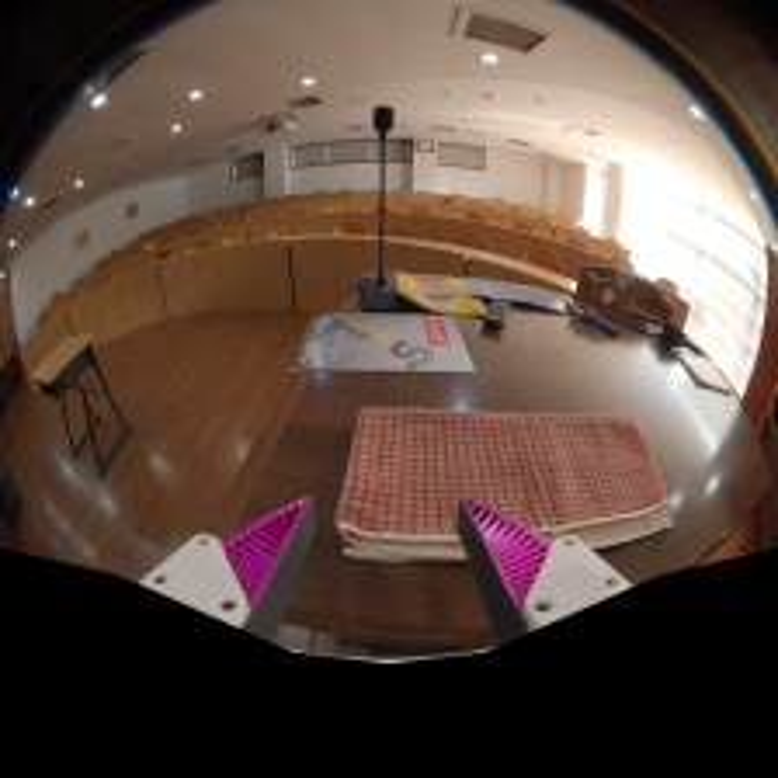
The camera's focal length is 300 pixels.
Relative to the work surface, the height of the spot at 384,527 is 2 cm.
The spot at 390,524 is 2 cm above the work surface.
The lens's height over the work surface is 25 cm.
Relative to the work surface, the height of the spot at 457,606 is 0 cm.
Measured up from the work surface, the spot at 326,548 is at 0 cm.
